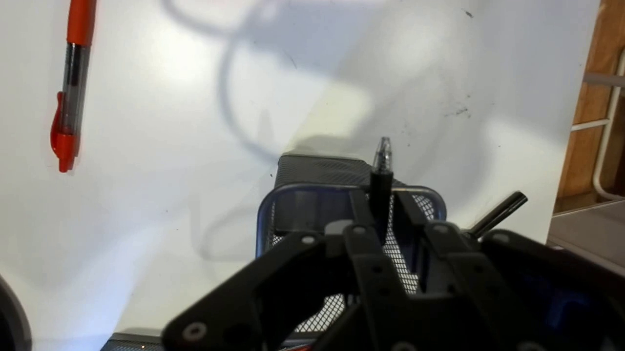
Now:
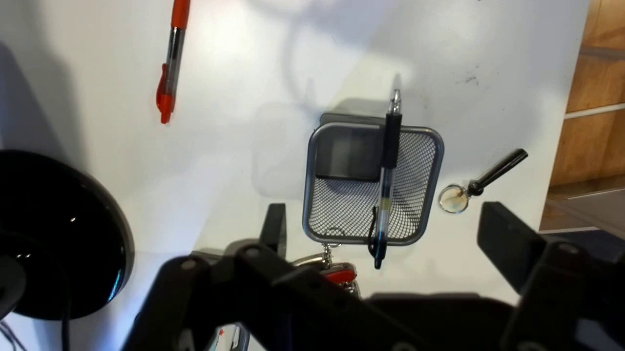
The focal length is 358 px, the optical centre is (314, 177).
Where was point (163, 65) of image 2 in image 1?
[58, 94]
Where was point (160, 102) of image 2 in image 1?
[56, 144]
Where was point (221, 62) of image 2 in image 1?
[143, 90]
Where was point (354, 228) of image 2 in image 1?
hidden
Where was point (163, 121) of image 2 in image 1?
[62, 169]
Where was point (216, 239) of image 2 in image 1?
[149, 317]
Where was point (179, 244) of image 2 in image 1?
[96, 326]
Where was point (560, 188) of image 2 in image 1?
hidden
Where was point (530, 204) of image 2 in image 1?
hidden
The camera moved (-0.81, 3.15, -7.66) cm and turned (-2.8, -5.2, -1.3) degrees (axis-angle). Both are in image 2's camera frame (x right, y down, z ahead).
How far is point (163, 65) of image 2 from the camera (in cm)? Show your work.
Same point in image 1: (58, 94)
Lens distortion: small
Corrected for the turn = (58, 94) rotated by (2.8, 5.2, 1.3) degrees = (103, 75)
Shift in x = 103 - 163 = -60 px
Pixels from centre = 103 - 314 = -211 px
Depth = (focal length · move right - pixels from centre · move ahead) / shift = (358 · (-0.81) - (-211) · (-7.66)) / (-60) = (-289.98 - 1616.26) / (-60) = -1906.24 / (-60) = 31.8 cm
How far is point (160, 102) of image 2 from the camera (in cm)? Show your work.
Same point in image 1: (56, 144)
Lens distortion: small
Corrected for the turn = (56, 144) rotated by (2.8, 5.2, 1.3) degrees = (102, 123)
Shift in x = 102 - 160 = -58 px
Pixels from centre = 102 - 314 = -212 px
Depth = (focal length · move right - pixels from centre · move ahead) / shift = (358 · (-0.81) - (-212) · (-7.66)) / (-58) = (-289.98 - 1623.92) / (-58) = -1913.9 / (-58) = 33.0 cm
